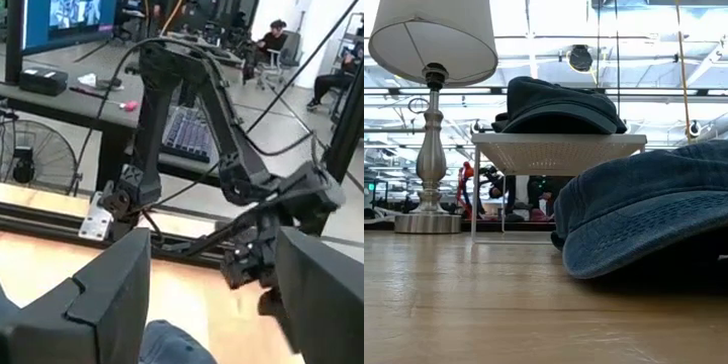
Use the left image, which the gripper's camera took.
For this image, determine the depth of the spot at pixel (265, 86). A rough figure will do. 535 cm.
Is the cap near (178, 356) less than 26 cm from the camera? No.
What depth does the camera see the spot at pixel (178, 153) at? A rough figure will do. 112 cm.
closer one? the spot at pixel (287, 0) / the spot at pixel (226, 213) The spot at pixel (226, 213).
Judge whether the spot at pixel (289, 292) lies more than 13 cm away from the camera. No.
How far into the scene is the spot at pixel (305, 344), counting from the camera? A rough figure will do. 9 cm.
